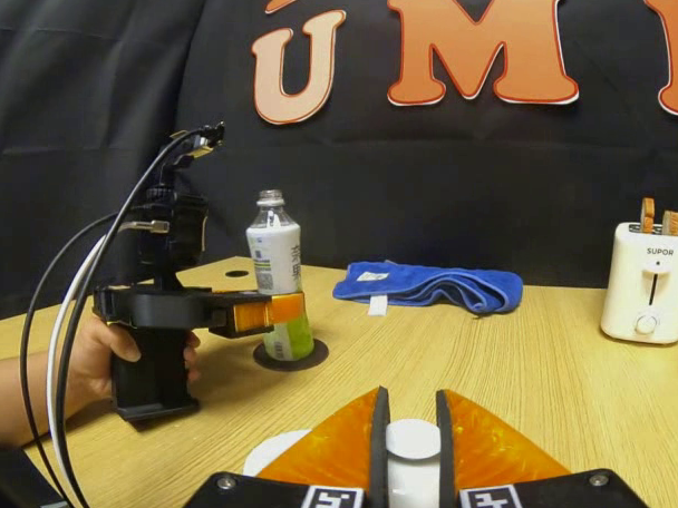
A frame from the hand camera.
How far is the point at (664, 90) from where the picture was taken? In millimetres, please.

340 millimetres

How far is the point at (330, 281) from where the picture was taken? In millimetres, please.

773 millimetres

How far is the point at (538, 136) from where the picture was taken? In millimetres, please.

517 millimetres

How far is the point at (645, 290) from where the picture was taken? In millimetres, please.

314 millimetres

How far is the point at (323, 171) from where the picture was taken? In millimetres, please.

783 millimetres

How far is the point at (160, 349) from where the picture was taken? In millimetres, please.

272 millimetres

